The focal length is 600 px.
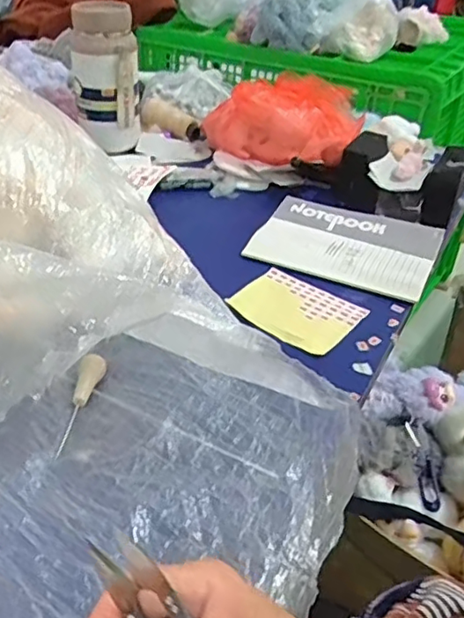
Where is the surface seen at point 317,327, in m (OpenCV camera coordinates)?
(0.083, 0.018, 0.586)

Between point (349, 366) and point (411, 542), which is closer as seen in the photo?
point (349, 366)

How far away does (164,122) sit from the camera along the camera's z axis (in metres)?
0.964

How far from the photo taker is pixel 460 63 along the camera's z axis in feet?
3.567

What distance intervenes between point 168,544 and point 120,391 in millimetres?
143

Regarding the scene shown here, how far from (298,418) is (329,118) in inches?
20.18

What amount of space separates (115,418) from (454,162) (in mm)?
529

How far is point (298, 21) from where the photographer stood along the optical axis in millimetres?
1003

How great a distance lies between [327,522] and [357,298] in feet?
0.913

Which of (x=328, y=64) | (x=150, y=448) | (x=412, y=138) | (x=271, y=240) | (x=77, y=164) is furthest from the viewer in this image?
(x=328, y=64)

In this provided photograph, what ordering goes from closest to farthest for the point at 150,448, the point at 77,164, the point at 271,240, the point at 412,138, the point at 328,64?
the point at 150,448, the point at 77,164, the point at 271,240, the point at 412,138, the point at 328,64

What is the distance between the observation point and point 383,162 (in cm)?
79.4

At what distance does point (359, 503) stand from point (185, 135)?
0.600 m

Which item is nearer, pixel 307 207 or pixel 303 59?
pixel 307 207

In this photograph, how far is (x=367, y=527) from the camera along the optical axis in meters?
0.756

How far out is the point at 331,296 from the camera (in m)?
0.630

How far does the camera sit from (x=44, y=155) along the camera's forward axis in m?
0.468

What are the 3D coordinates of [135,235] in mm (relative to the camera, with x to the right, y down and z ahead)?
(-83, -63, 508)

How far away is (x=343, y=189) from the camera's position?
0.812m

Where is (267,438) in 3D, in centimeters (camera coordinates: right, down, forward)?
(2.7, 10.0, 46.7)

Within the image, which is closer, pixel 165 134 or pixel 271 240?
pixel 271 240

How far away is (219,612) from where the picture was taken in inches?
9.76

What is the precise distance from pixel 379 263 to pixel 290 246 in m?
0.100
